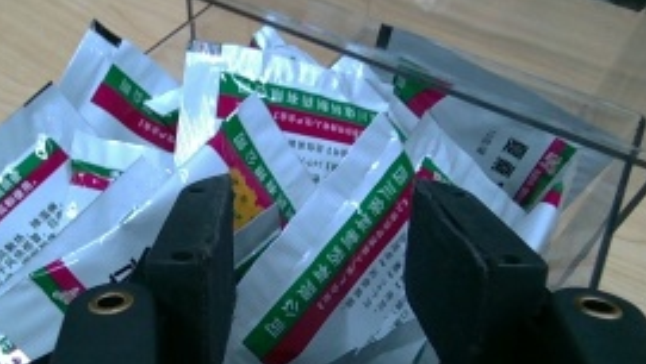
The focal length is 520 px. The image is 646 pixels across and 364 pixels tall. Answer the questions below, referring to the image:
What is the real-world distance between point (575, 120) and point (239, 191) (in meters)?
0.098

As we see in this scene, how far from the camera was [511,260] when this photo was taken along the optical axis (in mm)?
75

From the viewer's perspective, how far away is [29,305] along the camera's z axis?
100mm

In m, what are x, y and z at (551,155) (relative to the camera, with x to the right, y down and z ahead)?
(0.073, -0.008, 0.173)

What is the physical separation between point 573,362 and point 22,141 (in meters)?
0.129

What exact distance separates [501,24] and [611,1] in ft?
0.188

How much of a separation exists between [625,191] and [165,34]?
0.291 metres

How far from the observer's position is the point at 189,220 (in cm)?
8.1

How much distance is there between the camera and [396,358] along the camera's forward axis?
107 millimetres

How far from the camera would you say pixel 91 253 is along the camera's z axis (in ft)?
0.337

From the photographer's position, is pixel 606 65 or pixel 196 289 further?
pixel 606 65

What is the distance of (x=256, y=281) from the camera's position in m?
0.105

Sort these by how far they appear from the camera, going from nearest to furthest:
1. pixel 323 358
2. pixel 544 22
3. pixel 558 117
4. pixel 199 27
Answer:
pixel 323 358 < pixel 558 117 < pixel 199 27 < pixel 544 22

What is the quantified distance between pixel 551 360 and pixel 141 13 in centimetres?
36.4

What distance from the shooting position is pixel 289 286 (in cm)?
10.8

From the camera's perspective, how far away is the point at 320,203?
0.372 ft

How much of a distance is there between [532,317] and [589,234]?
3.00 inches

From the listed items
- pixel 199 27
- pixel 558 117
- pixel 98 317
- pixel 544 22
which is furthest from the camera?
pixel 544 22

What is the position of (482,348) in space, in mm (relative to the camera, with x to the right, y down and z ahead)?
(23, 24, 75)

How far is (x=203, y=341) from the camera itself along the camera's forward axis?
2.75 inches

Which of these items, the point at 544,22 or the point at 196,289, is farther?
the point at 544,22

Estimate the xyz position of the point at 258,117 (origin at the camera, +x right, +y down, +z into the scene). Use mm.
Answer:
(-17, -17, 135)

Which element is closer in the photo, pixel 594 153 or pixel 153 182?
pixel 153 182
